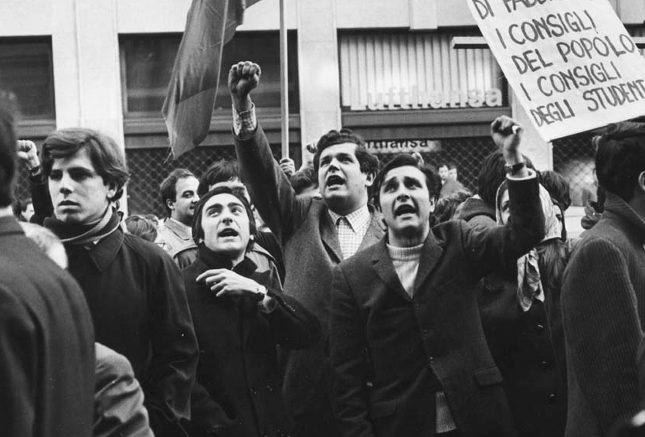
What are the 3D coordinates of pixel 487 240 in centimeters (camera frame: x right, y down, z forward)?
(73, 10, 538)

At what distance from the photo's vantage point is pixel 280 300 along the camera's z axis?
5399mm

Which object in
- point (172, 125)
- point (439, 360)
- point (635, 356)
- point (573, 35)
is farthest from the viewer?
point (172, 125)

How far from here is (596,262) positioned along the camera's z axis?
170 inches

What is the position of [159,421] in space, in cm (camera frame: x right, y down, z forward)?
(-64, 80, 477)

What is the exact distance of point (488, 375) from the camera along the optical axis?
208 inches

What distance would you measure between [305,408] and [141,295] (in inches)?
57.8

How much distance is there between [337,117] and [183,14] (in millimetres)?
3120

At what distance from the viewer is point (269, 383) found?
5474mm

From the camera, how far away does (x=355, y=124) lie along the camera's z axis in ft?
68.2

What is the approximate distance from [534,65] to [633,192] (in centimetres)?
187

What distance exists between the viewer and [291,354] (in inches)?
240

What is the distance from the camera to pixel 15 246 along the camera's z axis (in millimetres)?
2459

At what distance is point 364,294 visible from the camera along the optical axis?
5.49m

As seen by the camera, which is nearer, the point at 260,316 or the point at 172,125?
the point at 260,316

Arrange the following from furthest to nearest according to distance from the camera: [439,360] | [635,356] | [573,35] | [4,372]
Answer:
[573,35], [439,360], [635,356], [4,372]

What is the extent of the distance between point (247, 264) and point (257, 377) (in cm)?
60

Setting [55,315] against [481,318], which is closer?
[55,315]

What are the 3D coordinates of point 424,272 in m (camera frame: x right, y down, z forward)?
(0.46, 0.24, 5.44)

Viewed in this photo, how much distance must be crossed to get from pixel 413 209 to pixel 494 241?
0.41m

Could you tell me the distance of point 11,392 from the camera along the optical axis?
228 cm

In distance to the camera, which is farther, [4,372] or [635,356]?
[635,356]

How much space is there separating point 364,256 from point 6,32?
16244mm
